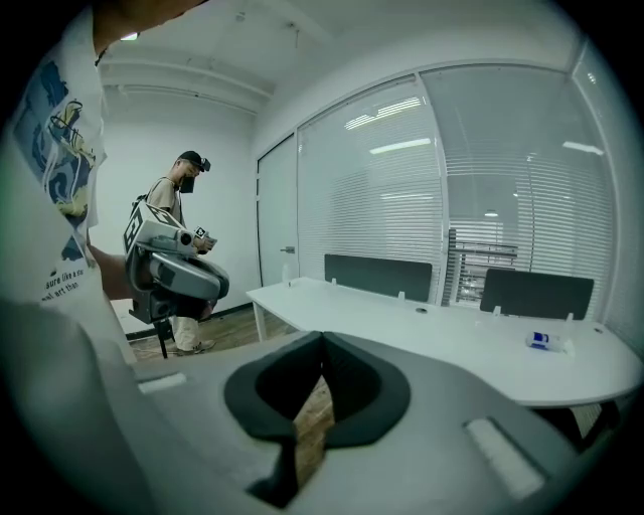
In camera coordinates, the surface at (449, 235) has a depth of 67.6 centimeters.
Relative to the camera, the surface at (312, 316) sits at a depth of 72.5 centimeters.
The surface at (403, 192) appears at a camera distance of 81.7 centimeters.
The camera sees the surface at (317, 300) at a depth of 91.7 centimeters.
In this image, the depth of the surface at (255, 187) is roughly 202.1 centimeters.
In the real scene, the surface at (255, 187) and the surface at (317, 300) are separated by 194.9 centimeters, point to point.
Taking the surface at (453, 230) as the reference, the surface at (354, 166) is farther away by 34.3 centimeters.
